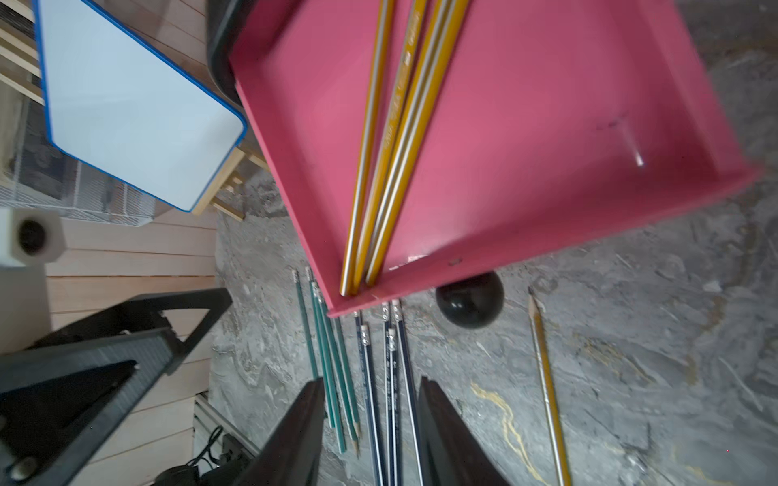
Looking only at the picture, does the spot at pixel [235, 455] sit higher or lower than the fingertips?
lower
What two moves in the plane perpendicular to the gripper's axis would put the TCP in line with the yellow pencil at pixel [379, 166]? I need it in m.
right: 0.002 metres, up: 0.054 metres
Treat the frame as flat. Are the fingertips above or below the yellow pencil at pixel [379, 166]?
below
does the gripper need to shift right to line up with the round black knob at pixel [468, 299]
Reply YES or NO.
YES
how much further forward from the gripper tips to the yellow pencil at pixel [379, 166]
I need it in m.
~0.093 metres
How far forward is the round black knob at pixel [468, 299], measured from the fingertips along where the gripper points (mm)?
~36 millimetres
